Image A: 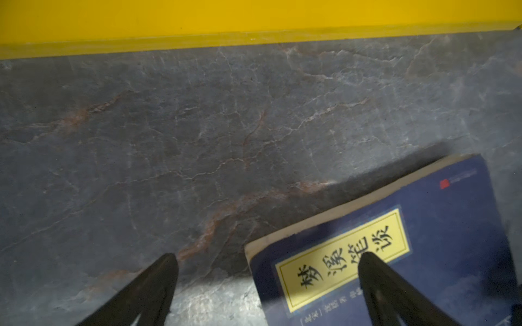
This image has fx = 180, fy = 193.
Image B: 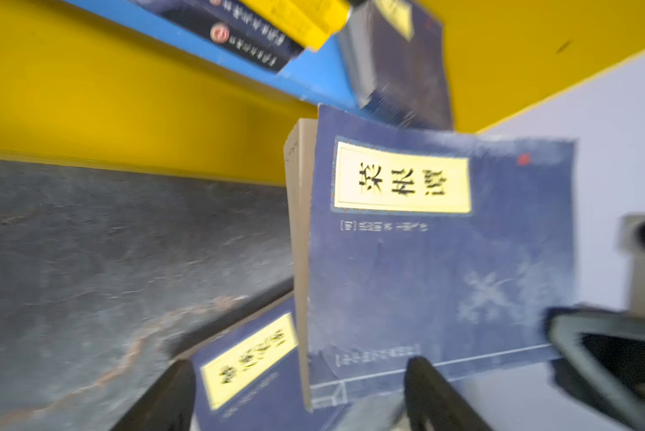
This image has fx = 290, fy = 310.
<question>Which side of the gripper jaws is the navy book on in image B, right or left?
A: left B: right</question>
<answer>B: right</answer>
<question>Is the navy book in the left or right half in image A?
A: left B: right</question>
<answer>B: right</answer>
